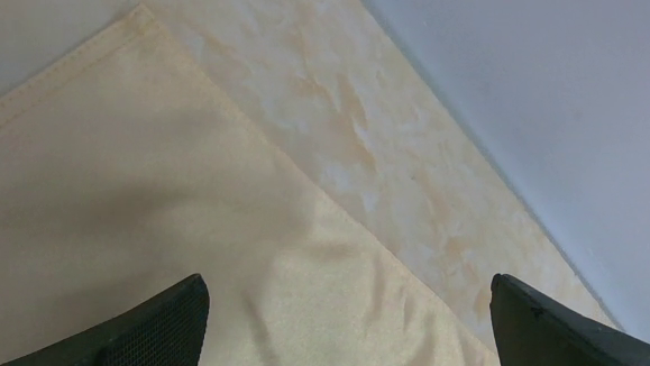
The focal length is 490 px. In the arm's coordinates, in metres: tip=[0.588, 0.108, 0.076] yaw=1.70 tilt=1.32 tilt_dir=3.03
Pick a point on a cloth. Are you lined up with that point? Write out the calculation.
Cloth: pixel (108, 188)
Going straight down, the gripper lands at: (264, 308)
Offset right in the image: about -0.062 m
Offset up in the image: about 0.030 m
Image right, in the arm's axes = (cos(yaw), sin(yaw)) = (cos(1.70), sin(1.70)) = (-0.129, 0.992)
Image up, in the arm's axes = (-sin(yaw), cos(yaw)) = (-0.992, -0.129)
Move = offset right * image right + offset up * image up = -0.062 * (-0.129, 0.992) + 0.030 * (-0.992, -0.129) = (-0.022, -0.065) m
Target = tip + move = (0.588, 0.108) + (-0.022, -0.065) = (0.566, 0.043) m
Length of the move = sqrt((-0.022)^2 + (-0.065)^2) = 0.069 m
Lined up (within 0.02 m)? 0.069 >= 0.02, so no
